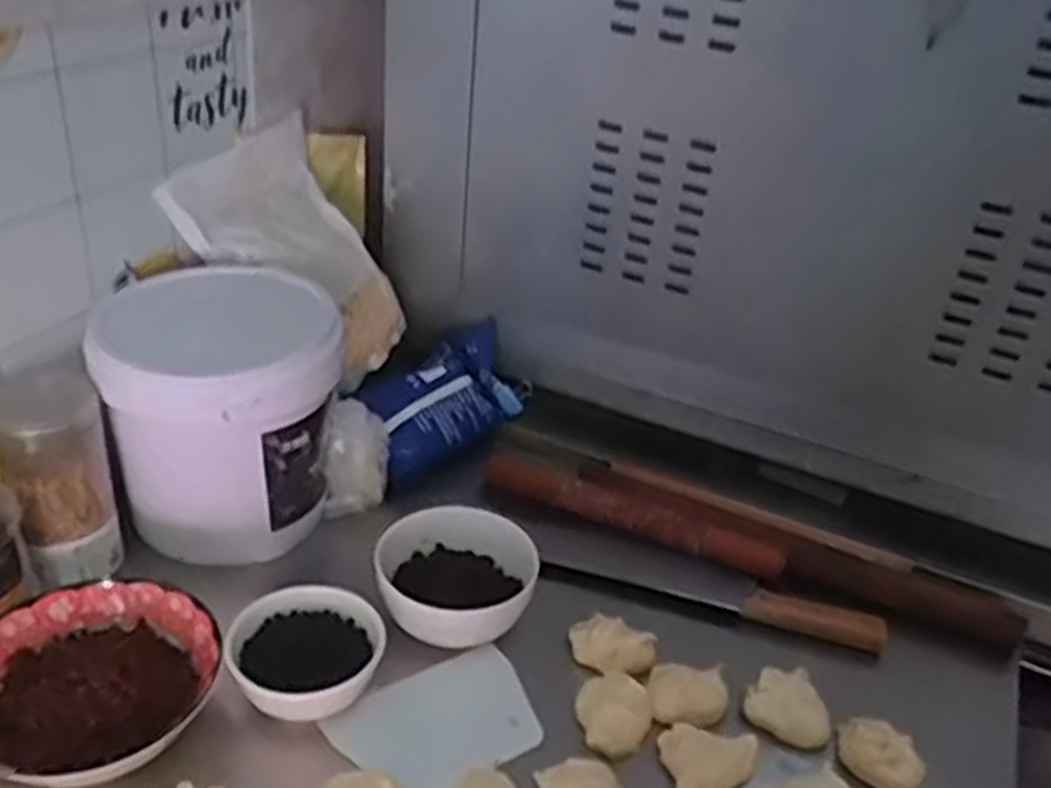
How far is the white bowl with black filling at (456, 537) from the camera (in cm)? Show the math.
Edge pixels: (373, 570), (539, 570)
True size ≈ 13.7 cm
Size in the image = 539 - 373 = 166 px
Focal length ≈ 960 px
Distance from the camera = focal length × true size / size in the image = 960 × 13.7 / 166 = 79.2 cm
